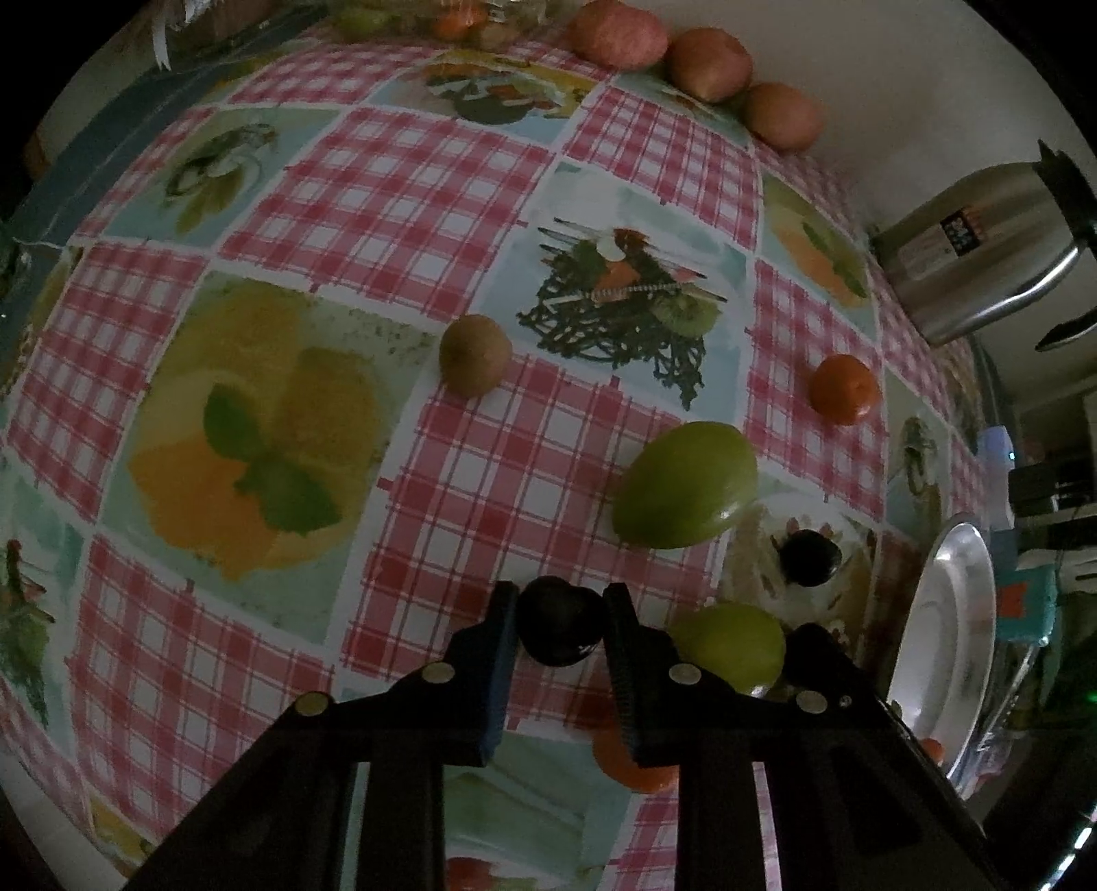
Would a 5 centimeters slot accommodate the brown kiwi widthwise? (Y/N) Y
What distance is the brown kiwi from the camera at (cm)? 12.3
